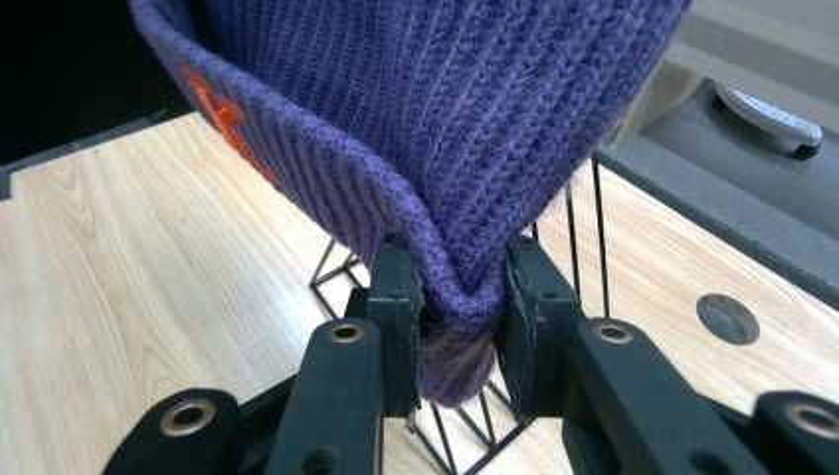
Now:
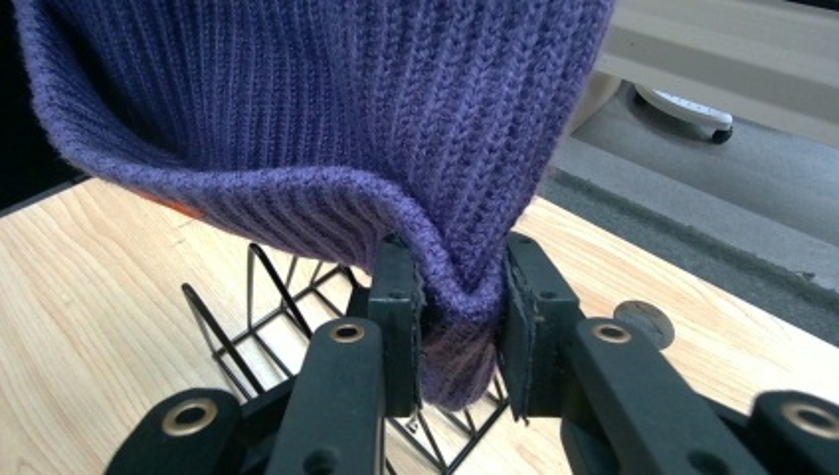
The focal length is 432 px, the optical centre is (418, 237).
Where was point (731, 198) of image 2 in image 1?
[805, 219]
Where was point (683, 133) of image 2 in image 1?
[762, 144]
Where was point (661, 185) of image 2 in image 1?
[730, 195]
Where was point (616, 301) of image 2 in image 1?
[700, 293]
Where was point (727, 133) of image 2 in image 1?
[813, 149]
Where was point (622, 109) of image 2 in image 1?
[698, 112]
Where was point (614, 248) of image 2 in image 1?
[702, 241]
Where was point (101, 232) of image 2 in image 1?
[209, 160]
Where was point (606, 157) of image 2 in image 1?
[674, 159]
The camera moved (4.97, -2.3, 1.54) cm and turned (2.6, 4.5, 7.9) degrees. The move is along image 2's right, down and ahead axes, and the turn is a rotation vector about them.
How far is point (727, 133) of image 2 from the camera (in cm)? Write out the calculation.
In image 1: (813, 149)
Lens distortion: small
Without the rotation = (813, 149) rotated by (-2.6, -4.5, -7.9) degrees = (738, 127)
Shift in x = 738 - 727 = 11 px
Pixels from centre = 738 - 418 = 320 px
Depth = (focal length * move right - pixels from centre * move ahead) / shift = (432 * 4.97 - 320 * 1.54) / 11 = (2147.04 - 492.8) / 11 = 1654.24 / 11 = 150.4 cm
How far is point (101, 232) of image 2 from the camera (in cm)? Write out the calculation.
In image 1: (209, 160)
Lens distortion: small
Without the rotation = (209, 160) rotated by (-2.6, -4.5, -7.9) degrees = (159, 210)
Shift in x = 159 - 101 = 58 px
Pixels from centre = 159 - 418 = -259 px
Depth = (focal length * move right - pixels from centre * move ahead) / shift = (432 * 4.97 - (-259) * 1.54) / 58 = (2147.04 - (-398.86)) / 58 = 2545.9 / 58 = 43.9 cm
